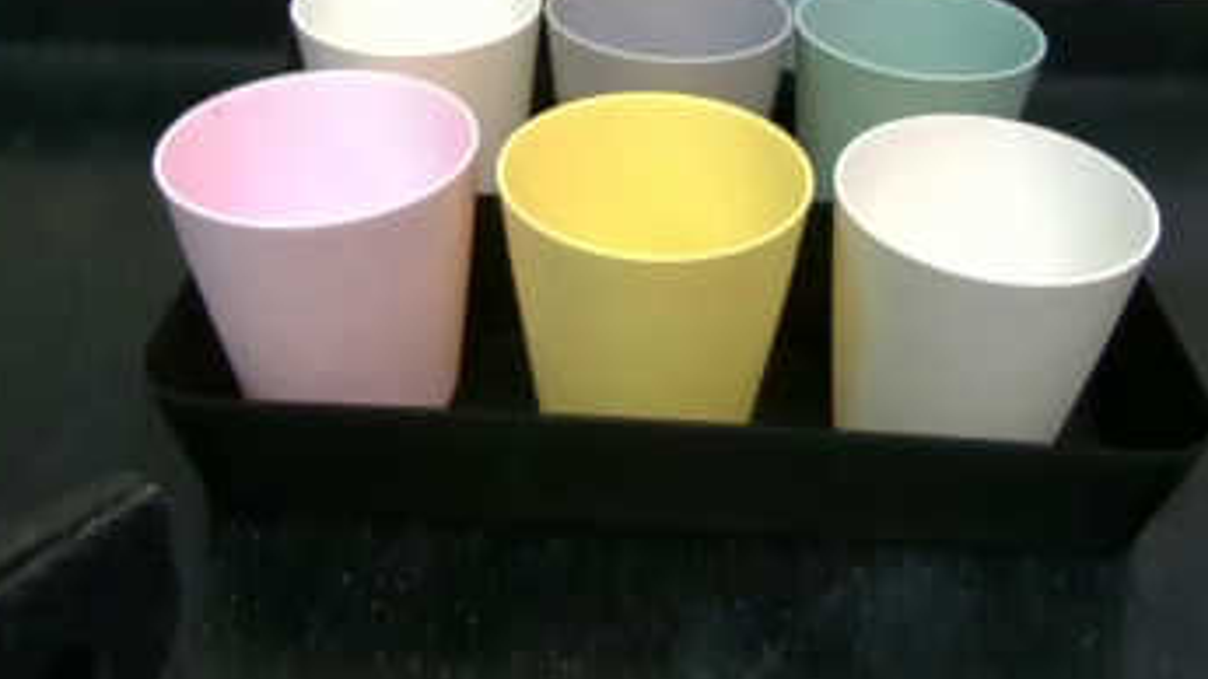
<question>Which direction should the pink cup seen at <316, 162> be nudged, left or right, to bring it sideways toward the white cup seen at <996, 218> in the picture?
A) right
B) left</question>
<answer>A</answer>
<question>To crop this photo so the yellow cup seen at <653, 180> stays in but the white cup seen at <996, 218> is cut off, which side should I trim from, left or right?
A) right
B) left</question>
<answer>A</answer>
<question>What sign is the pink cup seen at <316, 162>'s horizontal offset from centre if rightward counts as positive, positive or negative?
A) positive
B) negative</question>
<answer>B</answer>
